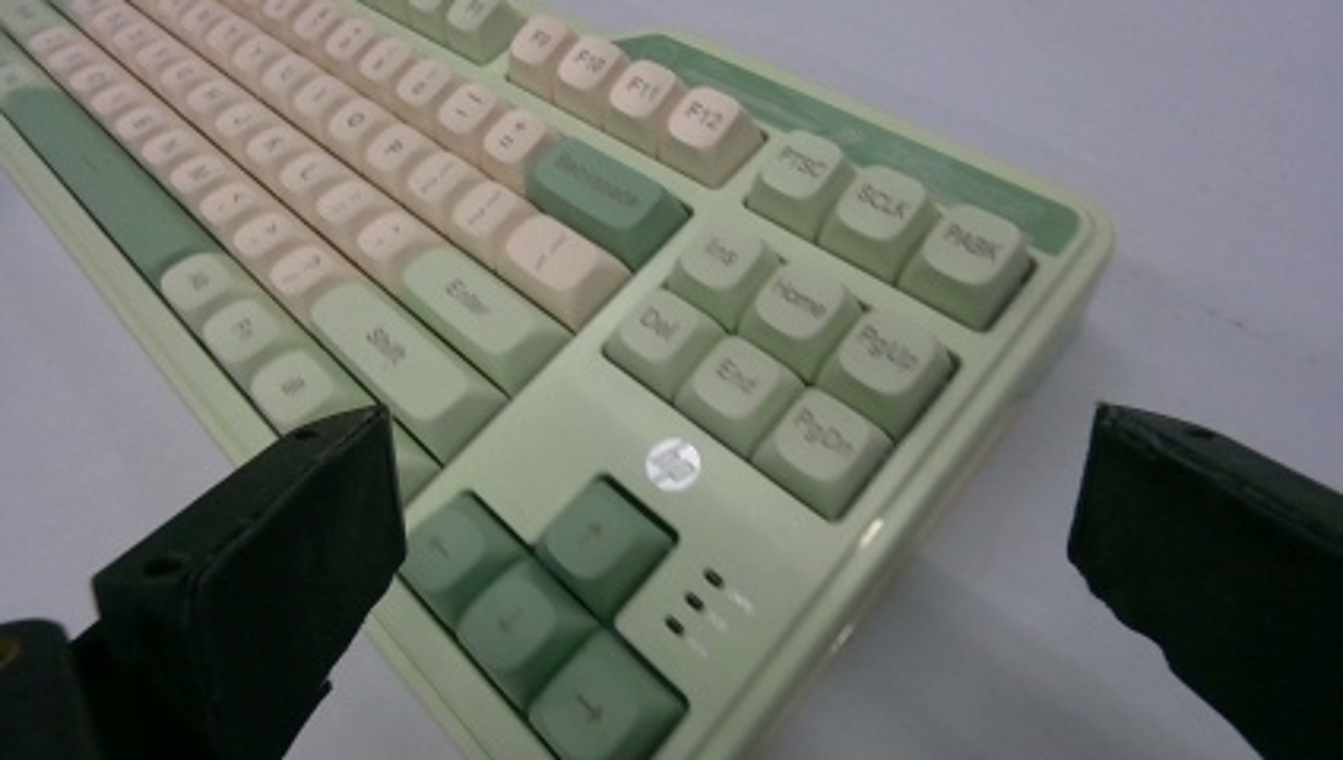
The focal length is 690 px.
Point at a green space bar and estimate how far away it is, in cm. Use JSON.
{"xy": [156, 232], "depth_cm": 17.4}
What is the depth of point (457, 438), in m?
0.13
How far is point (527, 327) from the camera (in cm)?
13.9
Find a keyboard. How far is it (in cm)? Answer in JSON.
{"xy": [698, 305], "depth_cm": 13.7}
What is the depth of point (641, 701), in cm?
10.4
